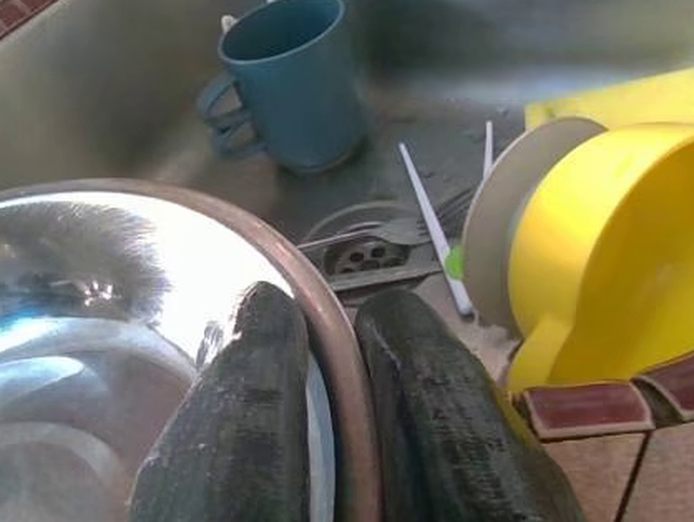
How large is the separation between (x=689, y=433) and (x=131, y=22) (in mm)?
433

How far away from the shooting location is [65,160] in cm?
41.4

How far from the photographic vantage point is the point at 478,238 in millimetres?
281

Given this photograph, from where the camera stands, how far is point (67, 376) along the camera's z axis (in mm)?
153

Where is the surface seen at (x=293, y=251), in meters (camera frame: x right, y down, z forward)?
(-0.010, -0.002, 0.125)

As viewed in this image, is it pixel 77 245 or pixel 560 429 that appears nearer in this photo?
pixel 560 429

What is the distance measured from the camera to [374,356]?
91 millimetres

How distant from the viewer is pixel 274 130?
1.393 ft

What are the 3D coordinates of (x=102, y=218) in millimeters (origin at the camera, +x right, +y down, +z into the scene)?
(-55, -10, 146)

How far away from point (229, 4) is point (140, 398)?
392 mm

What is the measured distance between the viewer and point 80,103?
42.0 cm

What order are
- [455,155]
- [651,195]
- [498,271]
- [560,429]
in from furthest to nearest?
1. [455,155]
2. [498,271]
3. [651,195]
4. [560,429]

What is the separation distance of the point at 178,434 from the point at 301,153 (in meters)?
0.384

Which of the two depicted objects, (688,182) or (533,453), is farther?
(688,182)

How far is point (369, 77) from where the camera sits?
1.556 feet

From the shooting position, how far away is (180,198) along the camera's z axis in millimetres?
141

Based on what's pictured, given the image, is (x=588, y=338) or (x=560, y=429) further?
(x=588, y=338)

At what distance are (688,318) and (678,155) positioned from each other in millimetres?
73

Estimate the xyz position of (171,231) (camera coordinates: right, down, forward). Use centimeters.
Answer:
(-3.8, -0.6, 14.0)

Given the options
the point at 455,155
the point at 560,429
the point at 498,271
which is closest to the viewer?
the point at 560,429

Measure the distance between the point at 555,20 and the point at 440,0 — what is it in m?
0.071

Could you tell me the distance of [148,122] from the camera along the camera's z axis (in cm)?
46.5

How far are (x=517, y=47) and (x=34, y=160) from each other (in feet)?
1.006
